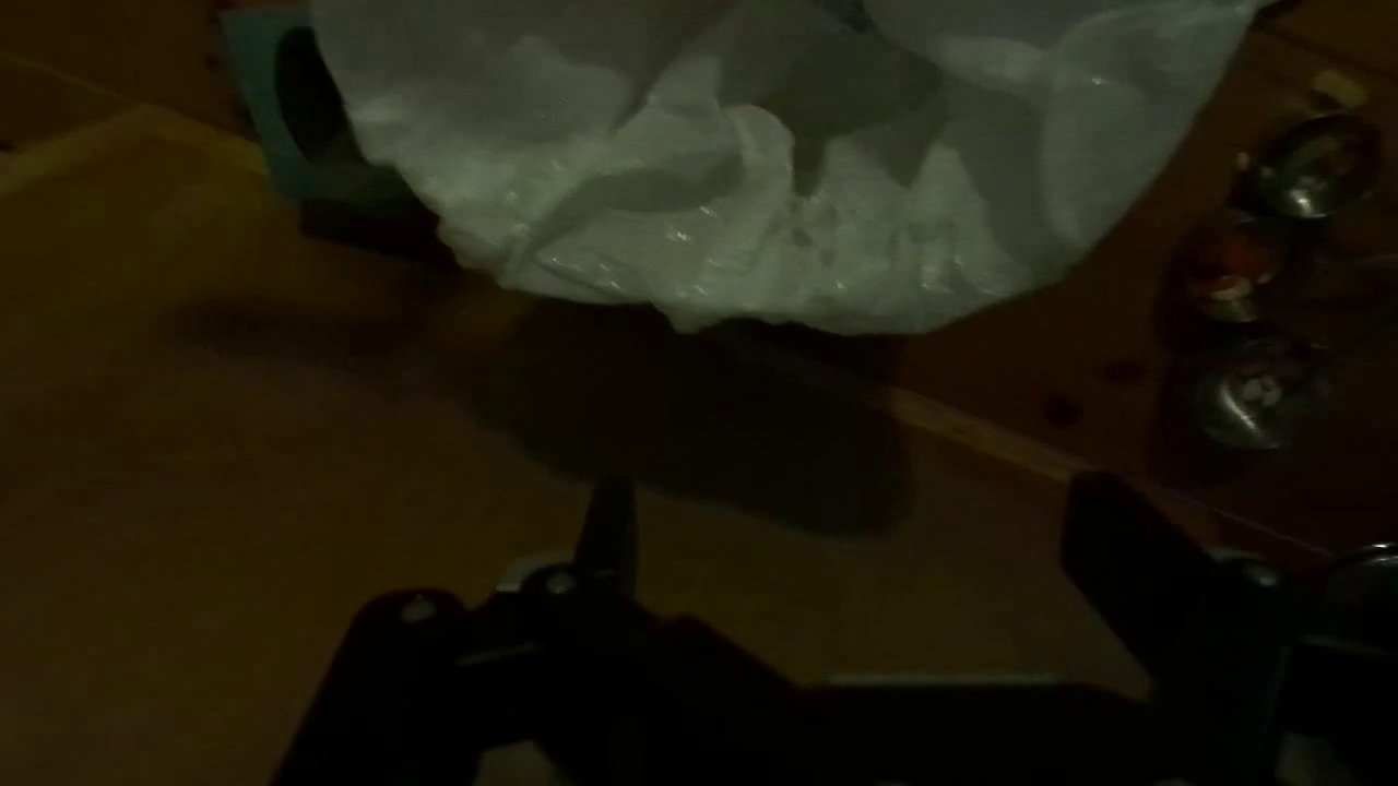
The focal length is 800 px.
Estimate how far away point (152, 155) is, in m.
0.574
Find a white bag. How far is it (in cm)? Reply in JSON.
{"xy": [699, 206], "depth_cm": 29.3}
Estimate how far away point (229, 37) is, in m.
0.468
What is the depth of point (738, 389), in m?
0.567
